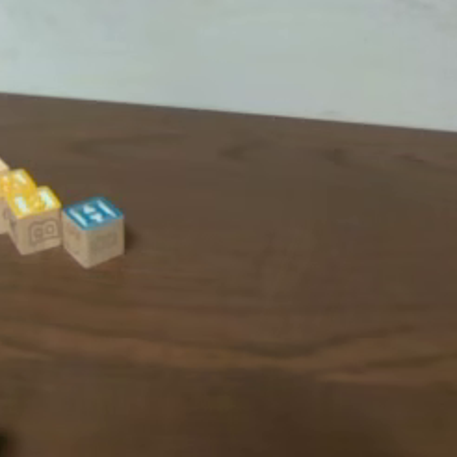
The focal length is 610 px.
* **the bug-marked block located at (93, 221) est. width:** 3.9 cm
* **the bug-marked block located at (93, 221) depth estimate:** 37.7 cm
